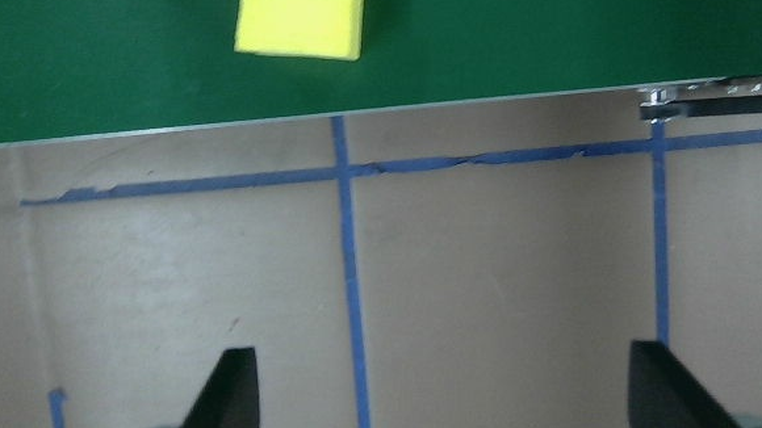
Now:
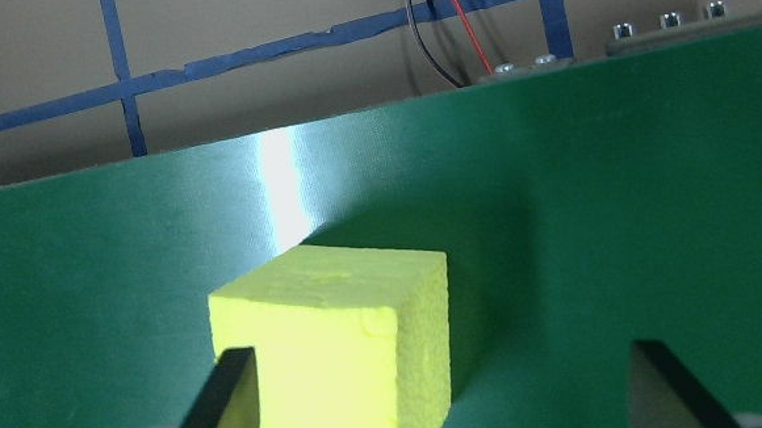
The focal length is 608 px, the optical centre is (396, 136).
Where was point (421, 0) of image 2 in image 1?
out of view
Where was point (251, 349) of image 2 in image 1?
on the gripper
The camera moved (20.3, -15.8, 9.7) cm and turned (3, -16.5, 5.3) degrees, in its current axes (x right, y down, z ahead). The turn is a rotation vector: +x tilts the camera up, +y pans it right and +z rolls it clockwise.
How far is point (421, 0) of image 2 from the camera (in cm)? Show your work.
In image 1: out of view, so can't triangulate
Depth ≈ 28.7 cm
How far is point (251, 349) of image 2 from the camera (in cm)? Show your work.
In image 1: it moves with the camera, so can't triangulate
Depth ≈ 14.1 cm
